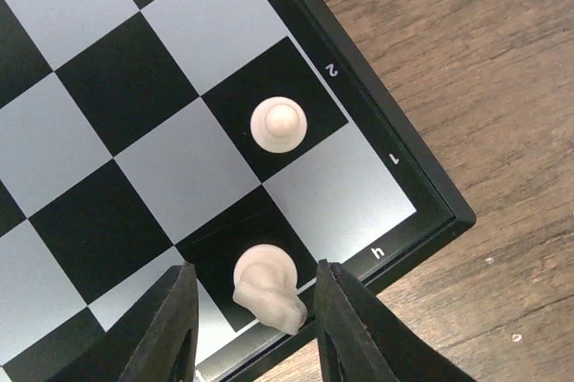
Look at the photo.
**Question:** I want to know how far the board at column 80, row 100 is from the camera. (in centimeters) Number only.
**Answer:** 11.8

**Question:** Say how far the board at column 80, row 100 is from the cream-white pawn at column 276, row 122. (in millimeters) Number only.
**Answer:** 63

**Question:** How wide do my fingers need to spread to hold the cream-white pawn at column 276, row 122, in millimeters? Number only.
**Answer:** 16

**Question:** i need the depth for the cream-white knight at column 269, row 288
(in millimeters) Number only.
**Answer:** 95

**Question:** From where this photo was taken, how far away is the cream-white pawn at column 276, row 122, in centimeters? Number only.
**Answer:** 9.4

